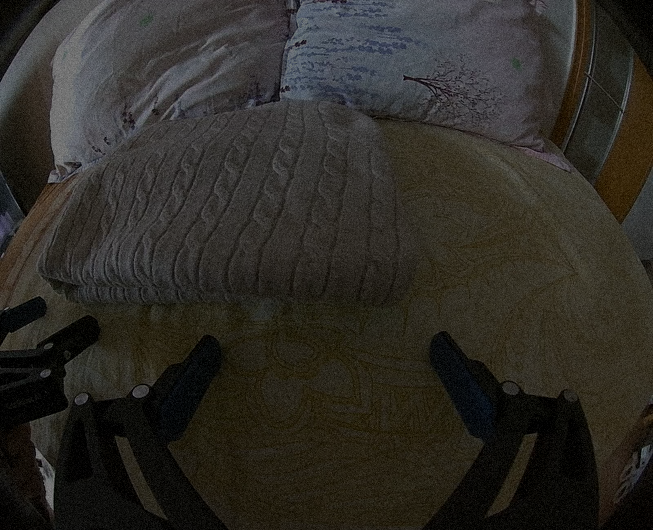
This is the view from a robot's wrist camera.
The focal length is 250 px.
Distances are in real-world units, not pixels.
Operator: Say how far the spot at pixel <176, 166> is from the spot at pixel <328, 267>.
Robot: around 11.4 cm
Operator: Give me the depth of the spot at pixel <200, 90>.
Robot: around 23.4 cm
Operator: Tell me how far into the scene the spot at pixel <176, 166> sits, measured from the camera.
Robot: around 12.2 cm
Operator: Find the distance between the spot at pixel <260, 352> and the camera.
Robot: around 10.8 cm
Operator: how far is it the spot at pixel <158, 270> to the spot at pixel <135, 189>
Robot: around 7.1 cm
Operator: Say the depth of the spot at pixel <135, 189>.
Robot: around 11.6 cm
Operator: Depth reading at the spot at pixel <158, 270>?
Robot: around 9.3 cm
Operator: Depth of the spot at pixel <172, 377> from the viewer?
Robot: around 7.0 cm
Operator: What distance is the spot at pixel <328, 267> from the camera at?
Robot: around 9.3 cm
